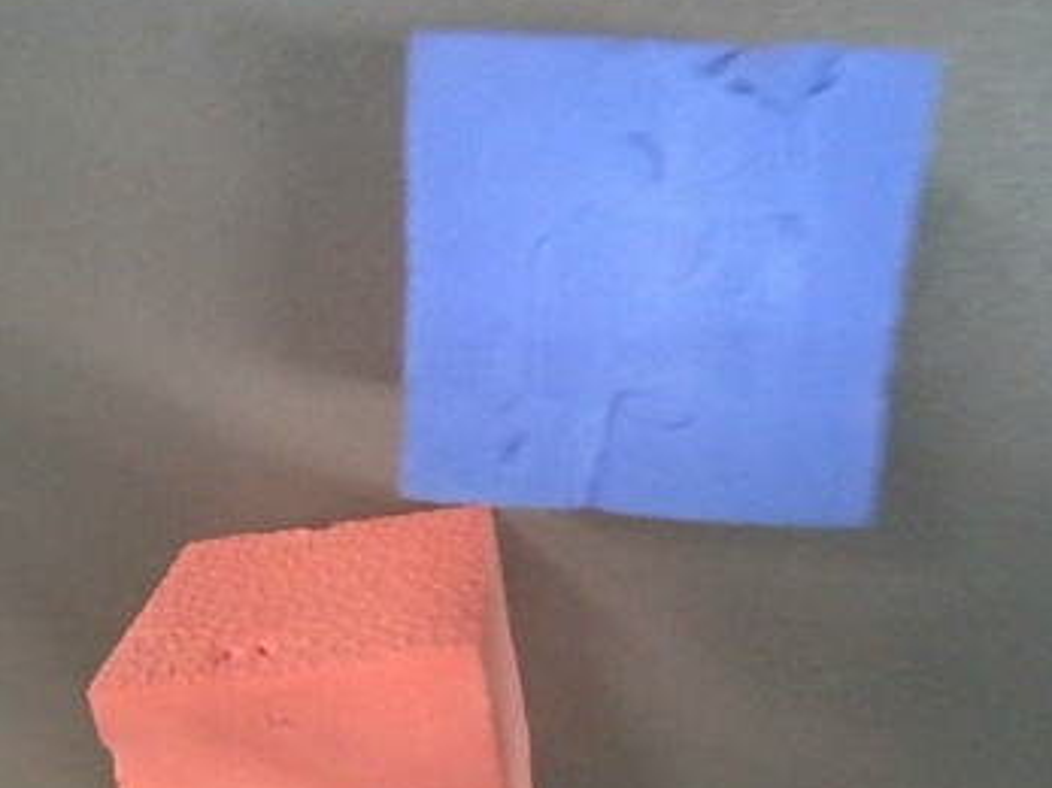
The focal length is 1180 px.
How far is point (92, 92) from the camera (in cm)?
20.2
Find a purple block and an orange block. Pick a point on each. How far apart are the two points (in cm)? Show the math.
Purple block: at (659, 231), depth ~ 14.3 cm
Orange block: at (307, 710), depth ~ 17.0 cm
Gap across the image ~ 7.7 cm
Depth gap = 17.0 - 14.3 = 2.7 cm
Total distance = sqrt(gap across the image**2 + depth gap**2) = sqrt(7.7**2 + 2.7**2) = 8.2 cm
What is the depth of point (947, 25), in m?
0.184
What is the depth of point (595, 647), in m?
0.225
